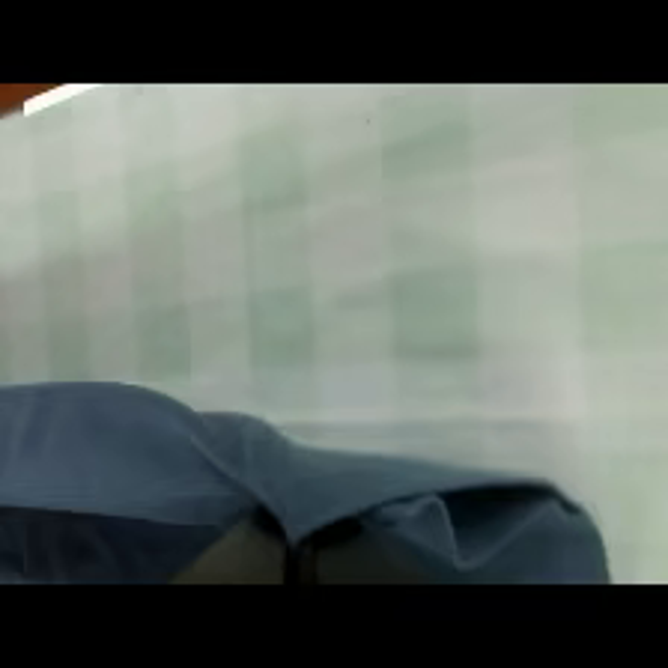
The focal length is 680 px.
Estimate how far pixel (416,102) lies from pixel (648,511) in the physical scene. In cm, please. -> 19.1 cm
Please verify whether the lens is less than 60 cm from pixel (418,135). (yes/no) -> Yes
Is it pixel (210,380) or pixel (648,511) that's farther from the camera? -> Pixel (210,380)
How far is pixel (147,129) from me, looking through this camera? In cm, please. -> 37.7 cm
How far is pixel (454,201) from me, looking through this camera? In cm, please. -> 29.0 cm
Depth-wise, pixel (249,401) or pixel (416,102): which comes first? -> Pixel (416,102)
